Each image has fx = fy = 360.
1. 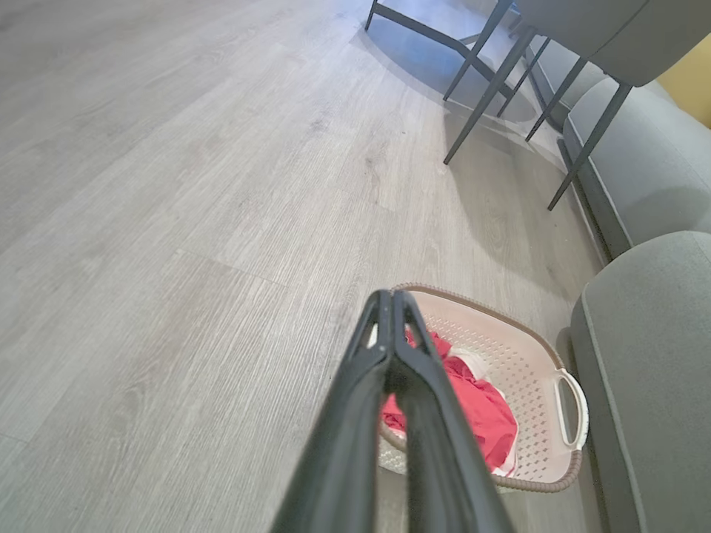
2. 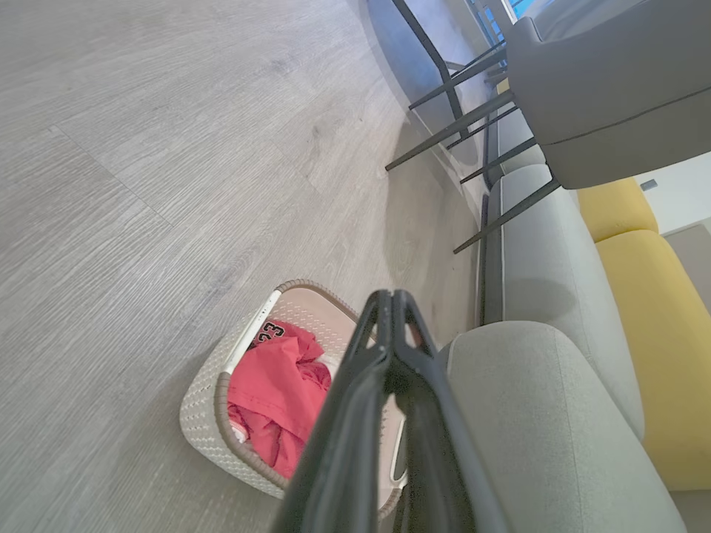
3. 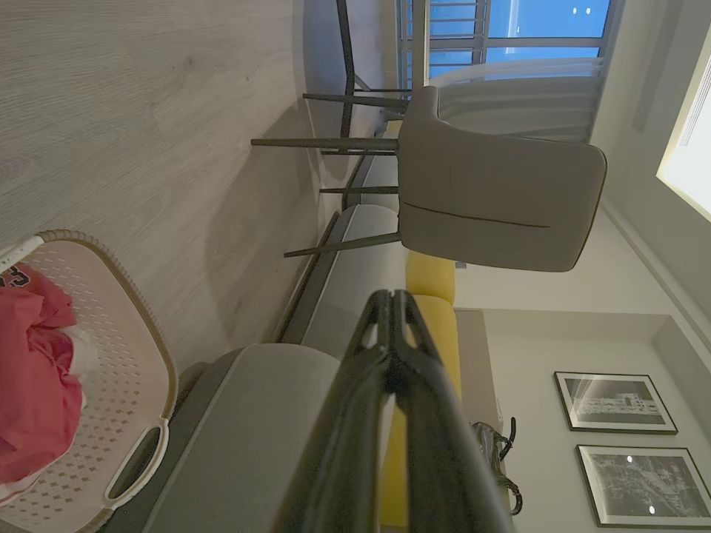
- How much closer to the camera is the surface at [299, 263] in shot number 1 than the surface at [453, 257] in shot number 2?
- 52.3 cm.
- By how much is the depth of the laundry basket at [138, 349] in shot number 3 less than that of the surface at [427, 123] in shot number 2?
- 94.0 cm.
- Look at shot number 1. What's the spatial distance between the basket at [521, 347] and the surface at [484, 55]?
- About 176.8 cm.
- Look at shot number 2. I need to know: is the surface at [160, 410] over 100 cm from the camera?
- No.
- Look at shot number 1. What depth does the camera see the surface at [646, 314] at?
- About 52.0 cm.
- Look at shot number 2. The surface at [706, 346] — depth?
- About 122.2 cm.
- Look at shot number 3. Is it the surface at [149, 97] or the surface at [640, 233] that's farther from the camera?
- The surface at [640, 233].
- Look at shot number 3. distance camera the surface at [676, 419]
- About 190.5 cm.
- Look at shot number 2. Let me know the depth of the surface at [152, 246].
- About 52.7 cm.
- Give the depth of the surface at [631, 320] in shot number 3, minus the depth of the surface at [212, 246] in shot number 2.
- 166.7 cm.
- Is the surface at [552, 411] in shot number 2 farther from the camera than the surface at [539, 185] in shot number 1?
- No.
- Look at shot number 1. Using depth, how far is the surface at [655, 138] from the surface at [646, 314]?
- About 79.5 cm.
